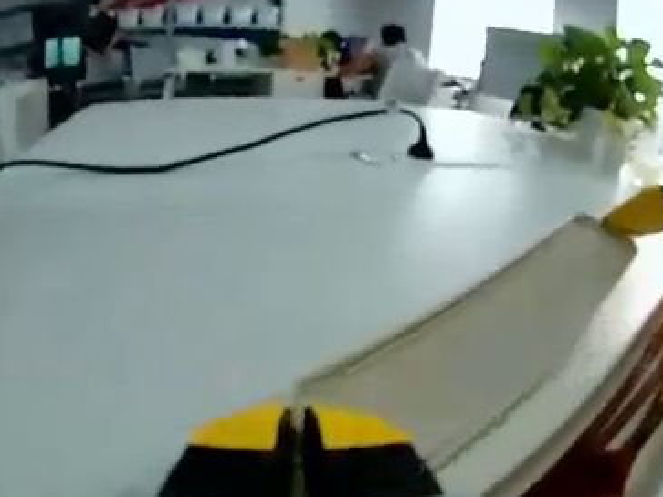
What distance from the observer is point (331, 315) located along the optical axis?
0.186m

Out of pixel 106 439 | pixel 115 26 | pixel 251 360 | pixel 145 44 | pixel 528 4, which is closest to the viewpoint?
pixel 106 439

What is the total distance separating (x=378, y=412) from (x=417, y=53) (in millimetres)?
2747

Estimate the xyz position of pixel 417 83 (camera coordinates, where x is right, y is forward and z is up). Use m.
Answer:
(0.616, 2.456, 1.146)

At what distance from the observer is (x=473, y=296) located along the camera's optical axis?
189 millimetres

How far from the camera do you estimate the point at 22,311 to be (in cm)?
14.7

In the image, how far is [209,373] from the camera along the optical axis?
0.143 metres

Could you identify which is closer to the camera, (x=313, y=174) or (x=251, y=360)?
(x=251, y=360)

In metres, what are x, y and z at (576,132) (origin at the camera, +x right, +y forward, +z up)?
(0.639, 0.810, 0.291)

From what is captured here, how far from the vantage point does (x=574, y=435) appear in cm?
11.5

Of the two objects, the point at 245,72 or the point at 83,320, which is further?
the point at 245,72

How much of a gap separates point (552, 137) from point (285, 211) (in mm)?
1055

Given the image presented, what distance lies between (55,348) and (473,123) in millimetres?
1009

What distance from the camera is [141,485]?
3.68 inches

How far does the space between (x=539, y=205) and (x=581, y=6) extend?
9.302ft

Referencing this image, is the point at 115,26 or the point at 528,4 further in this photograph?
the point at 115,26

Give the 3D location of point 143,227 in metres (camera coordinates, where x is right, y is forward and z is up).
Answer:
(-0.130, 0.242, 0.014)

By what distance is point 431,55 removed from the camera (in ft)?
12.452

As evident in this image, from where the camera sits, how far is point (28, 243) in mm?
202

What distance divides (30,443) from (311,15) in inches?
206.06

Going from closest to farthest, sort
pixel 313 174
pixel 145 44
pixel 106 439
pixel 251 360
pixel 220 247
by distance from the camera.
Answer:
1. pixel 106 439
2. pixel 251 360
3. pixel 220 247
4. pixel 313 174
5. pixel 145 44

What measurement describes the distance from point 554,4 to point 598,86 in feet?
7.774

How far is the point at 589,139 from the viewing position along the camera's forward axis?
0.756 m
